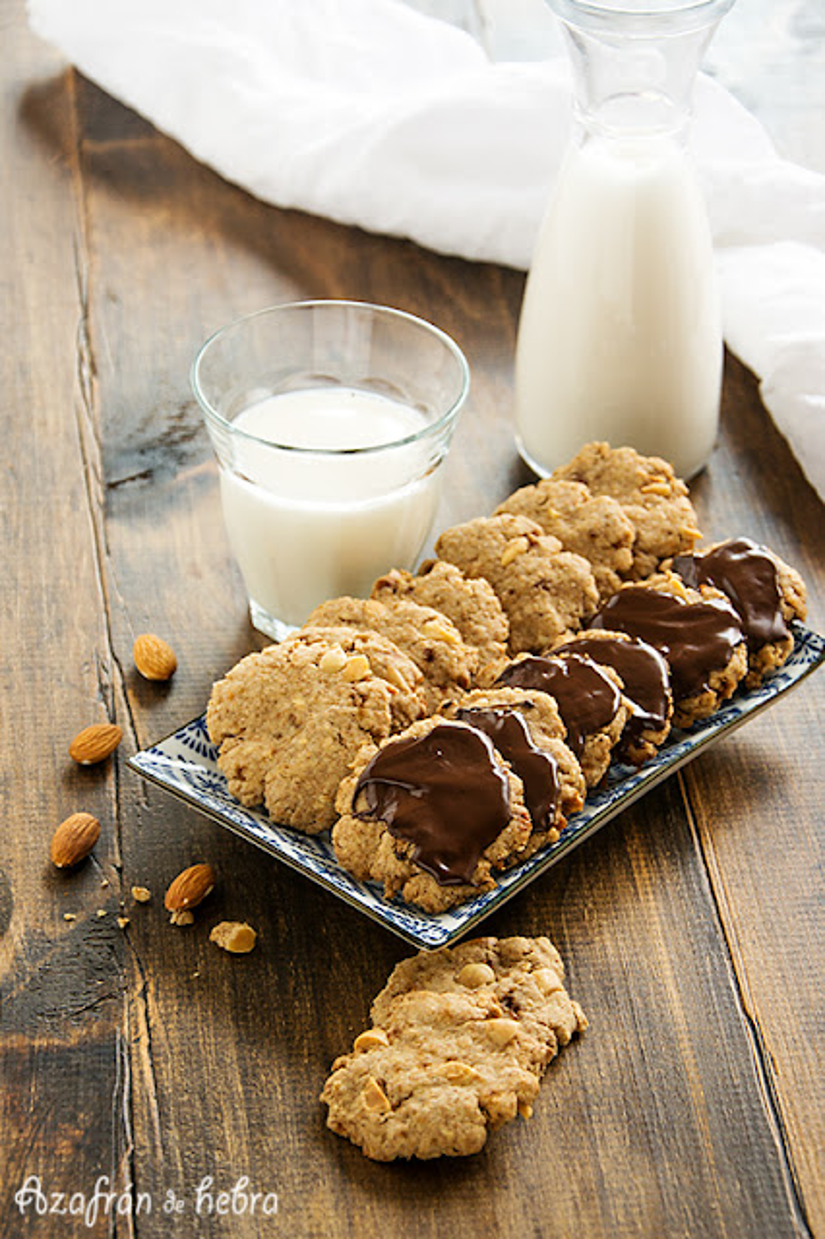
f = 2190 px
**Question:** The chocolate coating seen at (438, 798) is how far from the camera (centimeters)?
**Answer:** Around 58.2 cm.

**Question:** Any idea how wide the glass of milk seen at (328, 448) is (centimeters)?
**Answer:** My estimate is 7.6 cm.

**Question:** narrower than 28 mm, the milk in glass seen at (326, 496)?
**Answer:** No

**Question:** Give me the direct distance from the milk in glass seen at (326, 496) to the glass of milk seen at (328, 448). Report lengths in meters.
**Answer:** About 0.027 m apart.

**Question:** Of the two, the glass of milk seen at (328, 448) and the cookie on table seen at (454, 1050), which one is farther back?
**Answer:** My answer is the glass of milk.

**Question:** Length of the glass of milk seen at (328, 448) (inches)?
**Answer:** Best guess, 4.3 in.

